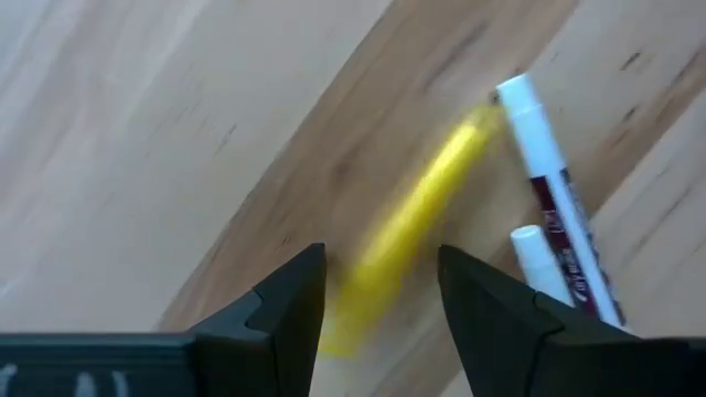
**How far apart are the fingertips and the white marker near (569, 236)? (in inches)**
2.1

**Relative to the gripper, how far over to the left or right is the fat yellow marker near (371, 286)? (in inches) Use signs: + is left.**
0.2

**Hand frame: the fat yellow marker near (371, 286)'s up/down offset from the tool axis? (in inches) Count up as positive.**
-0.3

